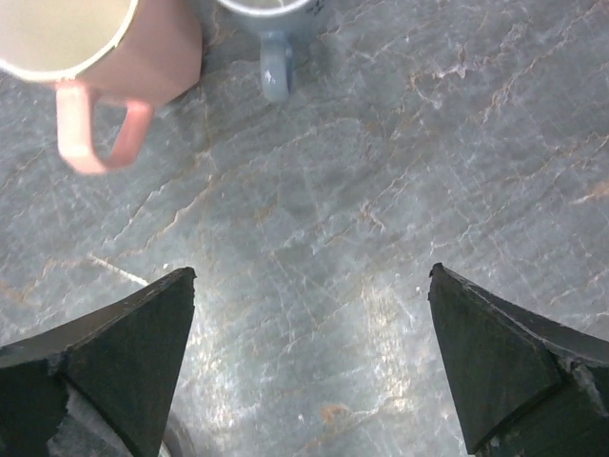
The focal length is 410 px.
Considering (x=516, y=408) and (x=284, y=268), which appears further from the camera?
(x=284, y=268)

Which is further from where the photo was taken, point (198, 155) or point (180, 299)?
point (198, 155)

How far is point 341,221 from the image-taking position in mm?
276

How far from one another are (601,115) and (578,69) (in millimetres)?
33

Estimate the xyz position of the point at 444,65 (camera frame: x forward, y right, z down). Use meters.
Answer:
(0.262, 0.091, -0.105)

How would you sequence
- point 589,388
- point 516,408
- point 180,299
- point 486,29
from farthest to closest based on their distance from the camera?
point 486,29 → point 180,299 → point 516,408 → point 589,388

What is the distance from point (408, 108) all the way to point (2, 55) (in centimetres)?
21.4

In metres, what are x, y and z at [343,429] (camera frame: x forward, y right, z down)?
(0.289, 0.028, 0.142)

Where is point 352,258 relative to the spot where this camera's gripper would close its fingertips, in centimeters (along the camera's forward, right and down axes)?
(12.8, 3.0, 0.3)

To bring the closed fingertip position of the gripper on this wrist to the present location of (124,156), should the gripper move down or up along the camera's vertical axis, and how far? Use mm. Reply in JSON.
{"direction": "up", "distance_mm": 54}

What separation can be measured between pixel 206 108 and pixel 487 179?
0.628ft

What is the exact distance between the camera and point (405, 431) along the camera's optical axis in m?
0.286

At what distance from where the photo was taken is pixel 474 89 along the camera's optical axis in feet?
0.860

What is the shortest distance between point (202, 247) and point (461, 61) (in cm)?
21.1

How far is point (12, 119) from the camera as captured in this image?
0.934 ft

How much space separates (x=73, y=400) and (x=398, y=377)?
0.244 metres

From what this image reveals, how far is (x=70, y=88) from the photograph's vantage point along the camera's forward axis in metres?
0.178

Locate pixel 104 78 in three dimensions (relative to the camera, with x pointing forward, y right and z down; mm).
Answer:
(179, -86, -65)

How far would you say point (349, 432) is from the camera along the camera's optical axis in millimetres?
288

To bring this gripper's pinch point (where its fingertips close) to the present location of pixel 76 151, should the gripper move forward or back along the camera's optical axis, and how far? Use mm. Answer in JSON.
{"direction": "forward", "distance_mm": 32}

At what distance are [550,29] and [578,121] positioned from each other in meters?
0.061

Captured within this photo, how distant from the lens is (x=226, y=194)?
0.279m

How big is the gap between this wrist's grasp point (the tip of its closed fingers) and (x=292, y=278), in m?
0.133

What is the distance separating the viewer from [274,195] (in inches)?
10.91

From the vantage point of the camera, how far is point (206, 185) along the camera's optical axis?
0.280 meters

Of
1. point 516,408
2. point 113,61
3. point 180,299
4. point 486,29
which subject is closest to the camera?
point 516,408

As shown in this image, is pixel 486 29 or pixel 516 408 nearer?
pixel 516 408
